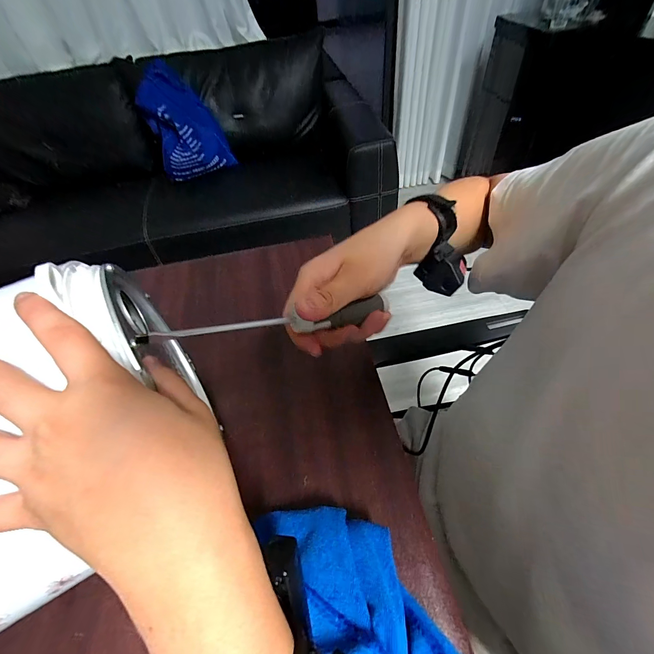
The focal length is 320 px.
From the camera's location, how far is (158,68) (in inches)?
52.67

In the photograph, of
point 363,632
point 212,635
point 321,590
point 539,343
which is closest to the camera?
point 212,635

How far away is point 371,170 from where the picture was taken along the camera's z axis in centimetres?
132.2

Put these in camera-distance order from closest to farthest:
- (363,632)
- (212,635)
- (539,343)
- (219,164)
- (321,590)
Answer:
(212,635), (363,632), (321,590), (539,343), (219,164)

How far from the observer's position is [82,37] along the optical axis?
137.3 centimetres

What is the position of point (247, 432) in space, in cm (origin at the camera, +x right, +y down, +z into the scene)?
(-8.4, 11.1, 34.0)

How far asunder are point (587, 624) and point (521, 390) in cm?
14.9

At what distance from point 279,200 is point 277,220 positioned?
530mm

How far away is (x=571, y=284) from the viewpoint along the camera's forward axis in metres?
0.233

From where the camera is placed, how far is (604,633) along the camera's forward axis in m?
0.187

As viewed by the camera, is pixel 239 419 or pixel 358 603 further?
pixel 239 419

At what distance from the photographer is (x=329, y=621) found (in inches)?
8.27

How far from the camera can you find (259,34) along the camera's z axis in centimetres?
144.4

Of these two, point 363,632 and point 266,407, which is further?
point 266,407

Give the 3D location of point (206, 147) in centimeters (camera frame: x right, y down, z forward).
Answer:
(-52.1, -77.4, 139.5)

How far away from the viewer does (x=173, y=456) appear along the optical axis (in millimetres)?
141

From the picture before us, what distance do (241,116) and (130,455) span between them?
5.634ft

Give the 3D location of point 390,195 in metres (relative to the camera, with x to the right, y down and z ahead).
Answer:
(0.266, -0.549, 1.344)

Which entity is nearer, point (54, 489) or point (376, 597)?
point (54, 489)

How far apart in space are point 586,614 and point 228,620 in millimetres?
224

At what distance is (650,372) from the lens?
0.543 feet

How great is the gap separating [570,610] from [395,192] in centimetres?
137.9

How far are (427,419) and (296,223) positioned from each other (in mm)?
1034
